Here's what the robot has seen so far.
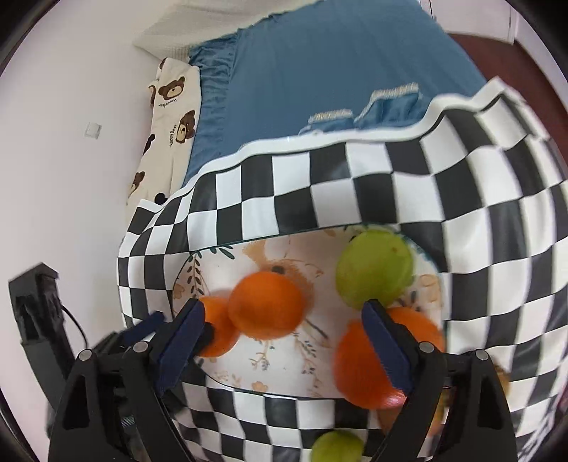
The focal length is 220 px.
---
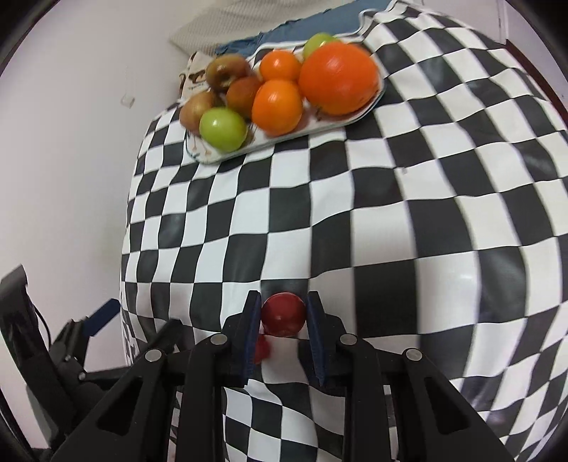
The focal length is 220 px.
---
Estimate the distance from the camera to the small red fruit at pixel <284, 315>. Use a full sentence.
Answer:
The picture puts the small red fruit at pixel <284, 315> at a depth of 11.3 cm.
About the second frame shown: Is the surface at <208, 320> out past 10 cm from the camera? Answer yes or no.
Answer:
Yes.
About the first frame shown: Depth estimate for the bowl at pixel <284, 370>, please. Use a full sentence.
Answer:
The distance between the lens and the bowl at pixel <284, 370> is 19.5 cm.
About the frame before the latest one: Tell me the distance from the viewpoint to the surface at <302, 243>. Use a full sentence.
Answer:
The z-distance from the camera to the surface at <302, 243> is 18.1 cm.
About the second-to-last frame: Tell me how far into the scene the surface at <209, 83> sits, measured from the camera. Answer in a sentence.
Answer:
The distance between the camera and the surface at <209, 83> comes out to 82.0 cm.
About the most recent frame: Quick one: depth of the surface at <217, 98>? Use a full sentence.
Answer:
The surface at <217, 98> has a depth from the camera of 23.6 cm.
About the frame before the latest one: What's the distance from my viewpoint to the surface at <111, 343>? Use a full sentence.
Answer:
The estimated depth of the surface at <111, 343> from the camera is 14.5 cm.
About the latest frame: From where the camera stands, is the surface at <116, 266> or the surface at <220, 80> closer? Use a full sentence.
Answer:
In the comparison between the surface at <116, 266> and the surface at <220, 80>, the closer to the camera is the surface at <220, 80>.
